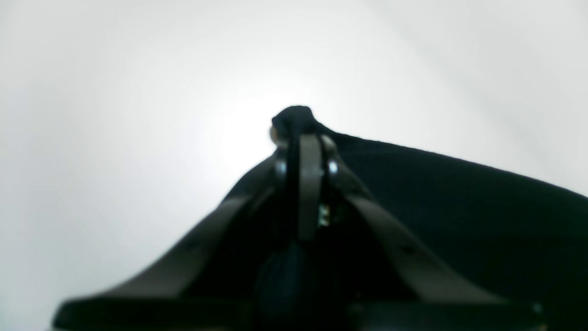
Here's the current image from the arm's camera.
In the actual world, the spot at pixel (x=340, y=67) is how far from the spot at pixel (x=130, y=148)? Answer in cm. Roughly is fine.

13 cm

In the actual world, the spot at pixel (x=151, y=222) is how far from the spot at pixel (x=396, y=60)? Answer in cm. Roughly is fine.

17 cm

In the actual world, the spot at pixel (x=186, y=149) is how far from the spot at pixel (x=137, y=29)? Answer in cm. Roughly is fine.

8 cm

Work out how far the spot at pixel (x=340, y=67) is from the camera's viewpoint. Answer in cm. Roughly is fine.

16 cm

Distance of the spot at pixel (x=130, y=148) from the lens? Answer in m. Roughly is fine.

0.13 m

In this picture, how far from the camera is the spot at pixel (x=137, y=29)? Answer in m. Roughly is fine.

0.14 m

